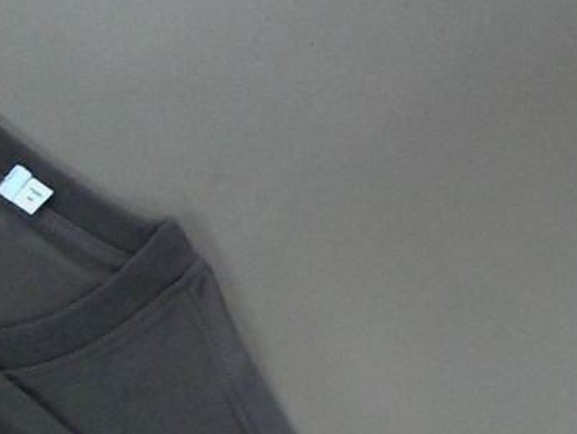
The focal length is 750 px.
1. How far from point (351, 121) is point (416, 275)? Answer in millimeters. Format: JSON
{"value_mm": 64}
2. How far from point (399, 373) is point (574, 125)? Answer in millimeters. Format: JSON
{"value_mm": 115}
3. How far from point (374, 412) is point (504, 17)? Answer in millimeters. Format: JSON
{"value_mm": 159}
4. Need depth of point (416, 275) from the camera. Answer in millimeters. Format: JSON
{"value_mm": 290}
